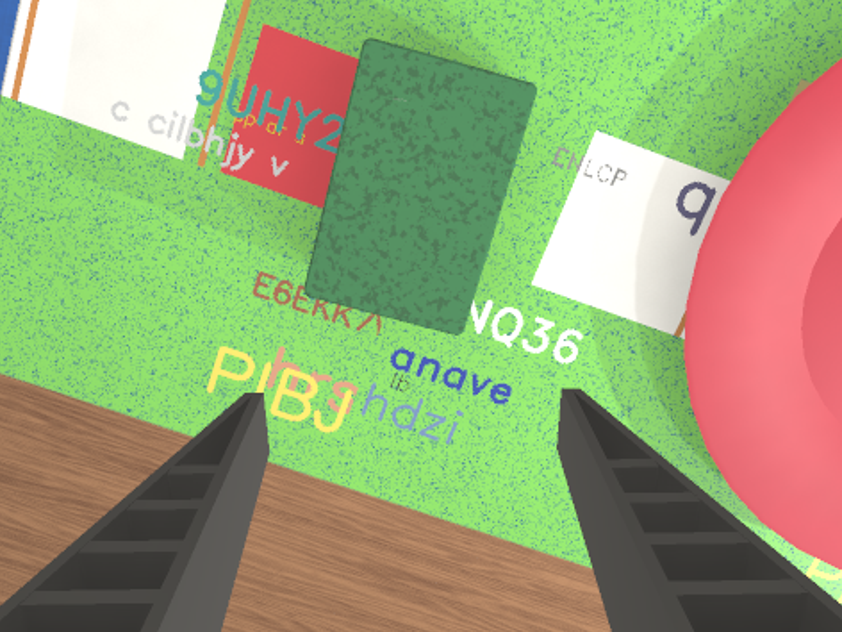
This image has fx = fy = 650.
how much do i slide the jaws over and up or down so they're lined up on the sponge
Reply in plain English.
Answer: That's 0.002 meters to the right and 0.004 meters up.
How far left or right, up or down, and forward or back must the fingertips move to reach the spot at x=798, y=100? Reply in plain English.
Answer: The spot at x=798, y=100 is 0.152 meters to the right, 0.032 meters up and 0.164 meters forward.
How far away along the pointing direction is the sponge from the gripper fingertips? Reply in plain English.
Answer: Estimated 0.142 meters.
